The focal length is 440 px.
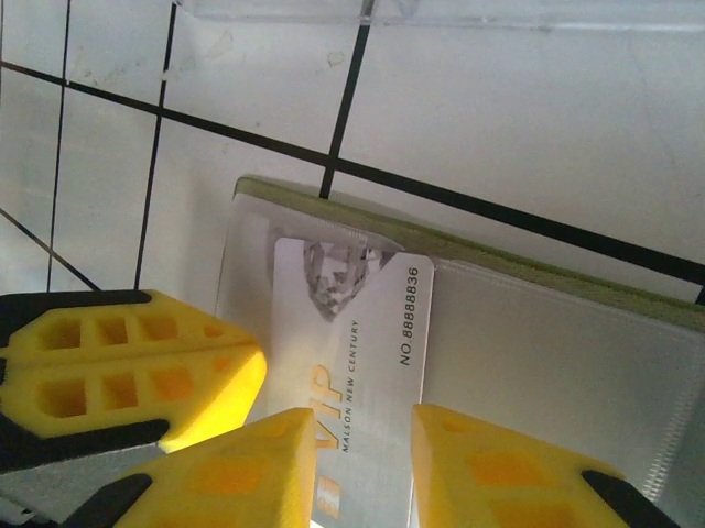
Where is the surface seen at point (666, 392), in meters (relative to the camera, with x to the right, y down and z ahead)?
(0.063, 0.025, 0.087)

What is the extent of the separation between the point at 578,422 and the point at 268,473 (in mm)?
71

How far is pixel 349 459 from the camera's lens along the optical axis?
0.126 meters

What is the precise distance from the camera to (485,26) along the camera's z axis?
105 millimetres

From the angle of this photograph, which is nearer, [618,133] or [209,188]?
[618,133]

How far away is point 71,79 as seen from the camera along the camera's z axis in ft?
0.767

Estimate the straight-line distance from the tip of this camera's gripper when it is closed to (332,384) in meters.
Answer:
0.037

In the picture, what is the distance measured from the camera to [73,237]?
9.67 inches

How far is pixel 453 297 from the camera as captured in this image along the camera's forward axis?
0.358 ft

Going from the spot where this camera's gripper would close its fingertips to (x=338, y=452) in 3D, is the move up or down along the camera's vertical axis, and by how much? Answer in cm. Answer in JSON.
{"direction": "down", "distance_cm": 2.0}

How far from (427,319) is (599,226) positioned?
0.147 feet

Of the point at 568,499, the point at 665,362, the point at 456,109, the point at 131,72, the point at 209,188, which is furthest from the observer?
the point at 131,72

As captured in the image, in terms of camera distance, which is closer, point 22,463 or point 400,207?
point 22,463

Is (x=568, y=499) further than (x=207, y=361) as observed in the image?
No

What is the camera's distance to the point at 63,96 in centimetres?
24.2

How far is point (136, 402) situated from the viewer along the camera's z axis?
0.370 ft

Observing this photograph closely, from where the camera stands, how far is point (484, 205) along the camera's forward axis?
10.8cm

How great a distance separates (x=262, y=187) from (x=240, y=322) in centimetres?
4.9

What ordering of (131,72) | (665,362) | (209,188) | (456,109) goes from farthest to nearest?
(131,72) > (209,188) > (456,109) > (665,362)

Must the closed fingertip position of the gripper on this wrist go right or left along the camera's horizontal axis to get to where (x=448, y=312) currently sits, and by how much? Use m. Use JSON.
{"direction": "right", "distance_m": 0.022}

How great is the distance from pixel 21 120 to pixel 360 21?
265 mm

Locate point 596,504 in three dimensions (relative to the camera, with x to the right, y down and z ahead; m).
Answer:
(0.031, 0.030, 0.054)

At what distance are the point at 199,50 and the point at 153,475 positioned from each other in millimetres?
159

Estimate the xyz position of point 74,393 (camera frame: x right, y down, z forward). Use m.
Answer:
(-0.069, 0.031, 0.107)

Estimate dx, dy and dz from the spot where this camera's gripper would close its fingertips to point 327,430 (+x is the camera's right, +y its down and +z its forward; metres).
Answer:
(-0.009, 0.014, 0.038)

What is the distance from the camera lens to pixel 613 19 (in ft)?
0.294

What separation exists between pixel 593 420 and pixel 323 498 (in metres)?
0.081
